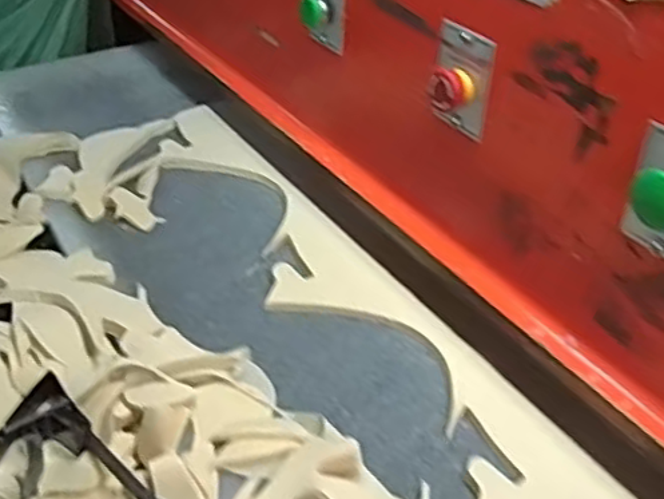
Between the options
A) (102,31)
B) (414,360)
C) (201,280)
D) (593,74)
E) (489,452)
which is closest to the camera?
(593,74)

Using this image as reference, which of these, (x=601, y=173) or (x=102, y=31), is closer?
(x=601, y=173)

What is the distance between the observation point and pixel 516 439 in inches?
25.66

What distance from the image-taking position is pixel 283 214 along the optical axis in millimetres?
903

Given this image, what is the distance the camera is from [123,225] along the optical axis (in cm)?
89.0

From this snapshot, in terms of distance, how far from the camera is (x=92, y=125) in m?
1.094

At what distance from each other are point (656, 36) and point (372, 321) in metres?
0.398

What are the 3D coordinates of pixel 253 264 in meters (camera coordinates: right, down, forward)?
(-0.087, 0.015, 0.835)

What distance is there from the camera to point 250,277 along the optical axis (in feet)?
2.692

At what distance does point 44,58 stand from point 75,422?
833 mm

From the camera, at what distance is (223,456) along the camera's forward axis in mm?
627

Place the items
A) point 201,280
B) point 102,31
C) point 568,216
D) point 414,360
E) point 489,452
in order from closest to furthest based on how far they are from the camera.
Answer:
point 568,216 → point 489,452 → point 414,360 → point 201,280 → point 102,31

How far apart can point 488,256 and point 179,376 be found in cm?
30.3

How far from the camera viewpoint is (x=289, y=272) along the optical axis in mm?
809

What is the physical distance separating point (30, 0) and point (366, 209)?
2.514 ft

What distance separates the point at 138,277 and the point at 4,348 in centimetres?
14.8

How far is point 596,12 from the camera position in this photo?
49.4 cm

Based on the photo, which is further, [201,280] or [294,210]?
[294,210]

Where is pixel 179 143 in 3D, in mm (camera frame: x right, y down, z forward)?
(-207, -145, 1016)

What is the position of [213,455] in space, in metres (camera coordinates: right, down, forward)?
(-0.098, 0.168, 0.631)

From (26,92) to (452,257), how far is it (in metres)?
0.773

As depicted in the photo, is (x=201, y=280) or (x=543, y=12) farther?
(x=201, y=280)

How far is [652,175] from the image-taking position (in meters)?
0.483
